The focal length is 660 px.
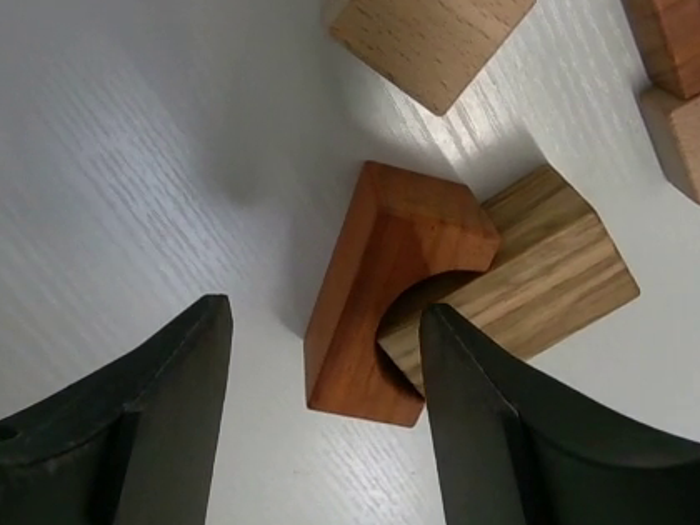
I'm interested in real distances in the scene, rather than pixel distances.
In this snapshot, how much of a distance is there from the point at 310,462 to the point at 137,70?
13.6cm

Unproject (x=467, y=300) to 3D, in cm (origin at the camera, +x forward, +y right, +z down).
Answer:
(15.6, 2.8, 0.9)

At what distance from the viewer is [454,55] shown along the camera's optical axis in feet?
0.413

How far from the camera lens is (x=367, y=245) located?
0.484ft

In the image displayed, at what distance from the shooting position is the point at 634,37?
157mm

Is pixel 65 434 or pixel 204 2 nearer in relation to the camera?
pixel 65 434

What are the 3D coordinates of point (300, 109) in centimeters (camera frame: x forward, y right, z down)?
(15.8, -1.2, -3.7)

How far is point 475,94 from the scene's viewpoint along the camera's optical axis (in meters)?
0.161

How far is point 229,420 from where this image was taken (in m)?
0.207

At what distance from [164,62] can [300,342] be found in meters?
0.088

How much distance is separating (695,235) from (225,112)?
0.447ft

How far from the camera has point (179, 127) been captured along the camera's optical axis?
6.20 inches

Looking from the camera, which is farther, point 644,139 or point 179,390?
point 644,139

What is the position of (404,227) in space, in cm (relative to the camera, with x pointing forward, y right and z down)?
(14.5, 1.2, -0.8)

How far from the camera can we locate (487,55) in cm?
12.7

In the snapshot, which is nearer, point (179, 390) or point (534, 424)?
point (534, 424)

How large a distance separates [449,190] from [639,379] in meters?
0.102

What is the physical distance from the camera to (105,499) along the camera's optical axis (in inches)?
2.69

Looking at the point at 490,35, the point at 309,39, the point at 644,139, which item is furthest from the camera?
the point at 644,139

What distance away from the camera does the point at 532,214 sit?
15.8 cm

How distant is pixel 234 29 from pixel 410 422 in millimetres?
109

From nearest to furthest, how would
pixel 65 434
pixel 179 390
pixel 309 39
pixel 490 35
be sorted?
pixel 65 434 < pixel 179 390 < pixel 490 35 < pixel 309 39
